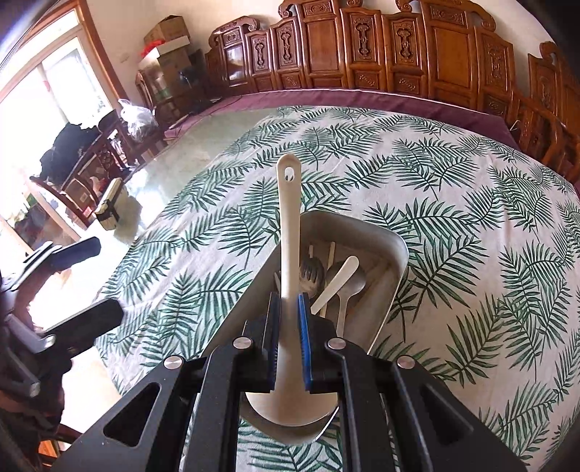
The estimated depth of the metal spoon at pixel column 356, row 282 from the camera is 22.5 centimeters.
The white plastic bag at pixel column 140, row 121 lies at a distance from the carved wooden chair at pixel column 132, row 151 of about 35.0 centimeters.
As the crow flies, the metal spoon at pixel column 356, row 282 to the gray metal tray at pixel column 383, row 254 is 4.3 centimeters.
